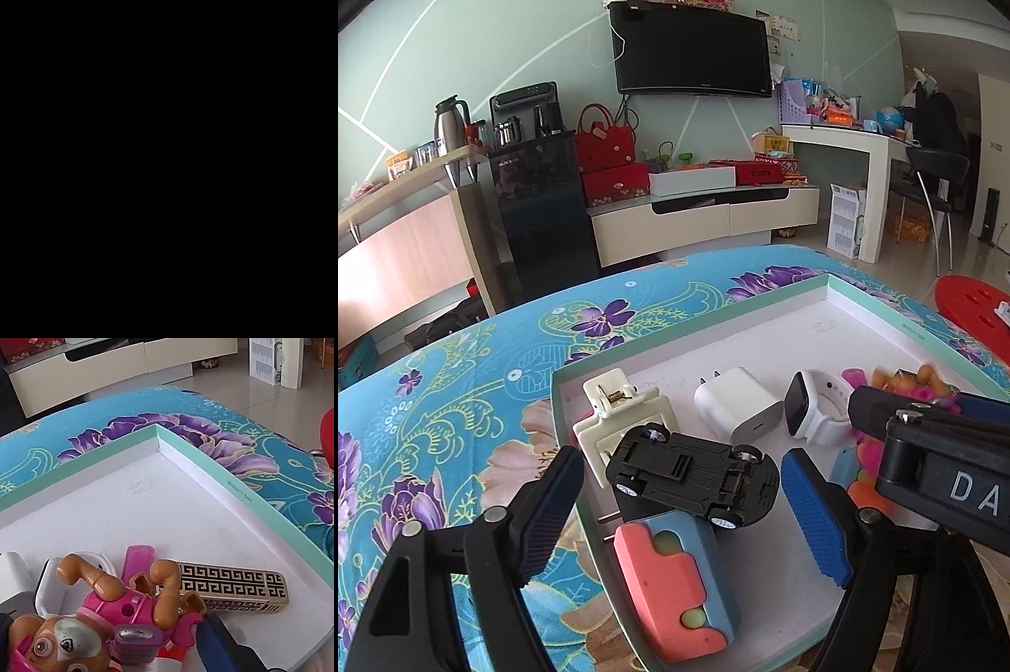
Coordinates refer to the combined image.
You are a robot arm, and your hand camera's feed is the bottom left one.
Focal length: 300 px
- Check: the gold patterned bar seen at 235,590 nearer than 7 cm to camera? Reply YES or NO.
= NO
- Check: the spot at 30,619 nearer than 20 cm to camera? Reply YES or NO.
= YES
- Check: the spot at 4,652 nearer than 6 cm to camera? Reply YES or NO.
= NO
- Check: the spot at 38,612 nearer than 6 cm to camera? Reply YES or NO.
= NO
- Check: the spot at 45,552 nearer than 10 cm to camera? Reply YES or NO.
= NO
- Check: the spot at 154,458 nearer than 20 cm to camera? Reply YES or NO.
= NO
